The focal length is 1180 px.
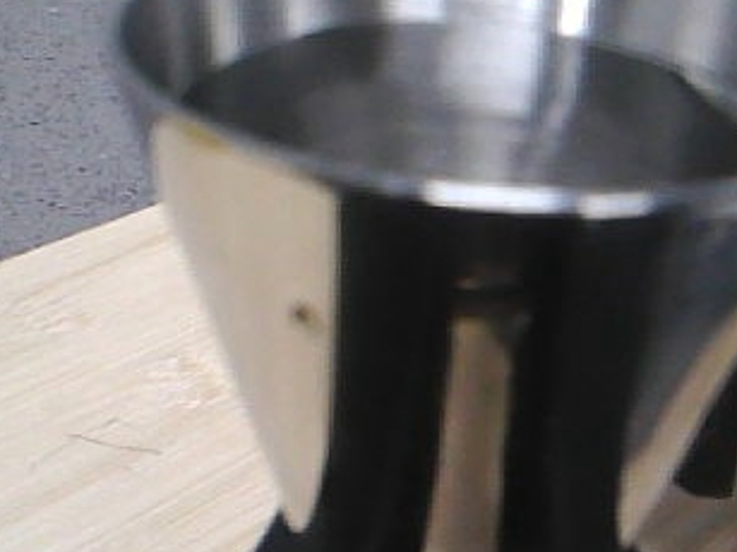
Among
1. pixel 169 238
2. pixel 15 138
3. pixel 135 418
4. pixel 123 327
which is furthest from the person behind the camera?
pixel 15 138

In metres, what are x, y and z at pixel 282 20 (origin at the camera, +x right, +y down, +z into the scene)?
(-0.007, -0.020, 0.093)

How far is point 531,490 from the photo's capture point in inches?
2.78

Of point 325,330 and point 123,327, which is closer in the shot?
point 325,330

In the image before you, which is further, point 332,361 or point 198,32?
point 198,32

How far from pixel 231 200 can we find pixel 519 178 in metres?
0.034

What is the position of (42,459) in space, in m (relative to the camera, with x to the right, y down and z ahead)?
(-0.068, 0.038, 0.255)

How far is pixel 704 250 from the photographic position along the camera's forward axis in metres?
0.060

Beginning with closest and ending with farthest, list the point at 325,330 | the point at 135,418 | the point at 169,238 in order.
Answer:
the point at 325,330 < the point at 135,418 < the point at 169,238

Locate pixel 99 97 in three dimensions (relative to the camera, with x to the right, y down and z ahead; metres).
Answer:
(-0.094, -0.063, 0.420)

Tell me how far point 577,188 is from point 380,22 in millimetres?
21

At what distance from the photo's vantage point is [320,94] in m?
0.093

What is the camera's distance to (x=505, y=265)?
0.058m

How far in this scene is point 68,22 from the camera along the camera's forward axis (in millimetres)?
469

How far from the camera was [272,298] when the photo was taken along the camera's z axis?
66 millimetres

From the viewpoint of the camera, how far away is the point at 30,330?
11.36 inches

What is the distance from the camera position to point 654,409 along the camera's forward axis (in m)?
0.069

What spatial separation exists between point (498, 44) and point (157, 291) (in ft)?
0.711

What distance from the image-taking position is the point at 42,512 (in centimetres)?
24.3

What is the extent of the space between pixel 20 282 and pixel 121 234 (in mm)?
30

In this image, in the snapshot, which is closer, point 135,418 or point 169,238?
point 135,418
